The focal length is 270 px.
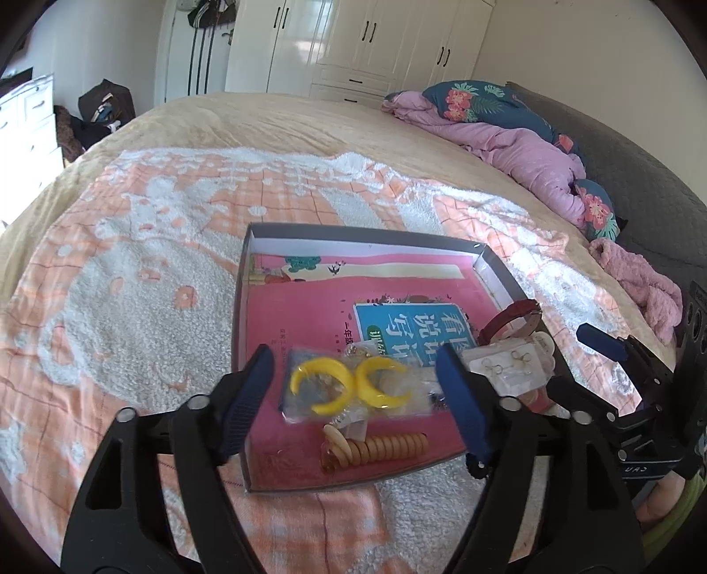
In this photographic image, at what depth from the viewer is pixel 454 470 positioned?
6.25 inches

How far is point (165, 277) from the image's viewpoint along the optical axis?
217mm

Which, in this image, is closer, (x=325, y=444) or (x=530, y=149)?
(x=325, y=444)

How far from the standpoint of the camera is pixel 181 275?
225 mm

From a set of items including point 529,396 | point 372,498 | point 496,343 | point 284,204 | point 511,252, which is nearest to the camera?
point 372,498

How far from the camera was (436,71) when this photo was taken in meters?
2.029

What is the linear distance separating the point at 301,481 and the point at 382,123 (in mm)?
1260

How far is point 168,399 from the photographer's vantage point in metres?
0.145

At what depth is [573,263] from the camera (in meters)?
0.505

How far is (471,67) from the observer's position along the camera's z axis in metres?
1.994

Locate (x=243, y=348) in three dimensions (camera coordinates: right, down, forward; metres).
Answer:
(-0.078, 0.048, 0.180)

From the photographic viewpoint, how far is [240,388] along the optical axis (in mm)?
78

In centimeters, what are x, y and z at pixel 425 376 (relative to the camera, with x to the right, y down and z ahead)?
(5.2, 6.7, 18.1)

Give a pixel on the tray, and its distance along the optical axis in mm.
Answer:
(354, 232), 286 mm

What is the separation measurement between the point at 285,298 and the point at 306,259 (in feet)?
0.194

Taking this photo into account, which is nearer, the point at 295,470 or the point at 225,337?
the point at 295,470

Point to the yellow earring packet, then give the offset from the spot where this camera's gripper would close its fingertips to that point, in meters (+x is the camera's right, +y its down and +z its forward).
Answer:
(349, 387), offset (-0.002, 0.025, 0.016)

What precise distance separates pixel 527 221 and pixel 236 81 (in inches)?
98.81

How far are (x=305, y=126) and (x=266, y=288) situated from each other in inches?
26.57
